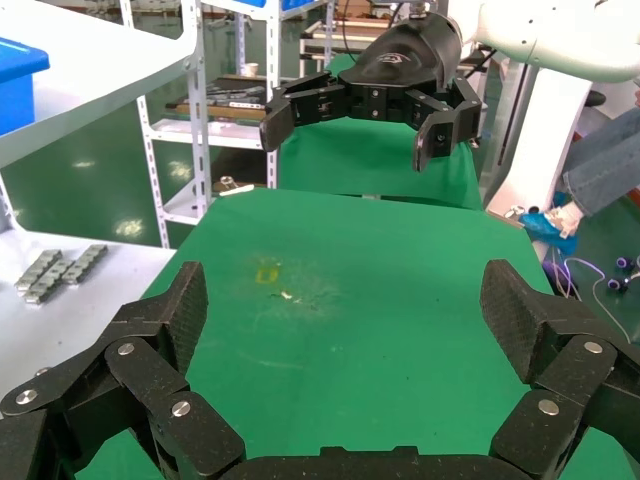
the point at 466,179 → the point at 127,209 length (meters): 1.78
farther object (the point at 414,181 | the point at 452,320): point at 414,181
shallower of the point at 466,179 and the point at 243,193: point at 243,193
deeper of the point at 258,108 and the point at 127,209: point at 127,209
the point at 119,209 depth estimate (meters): 2.32
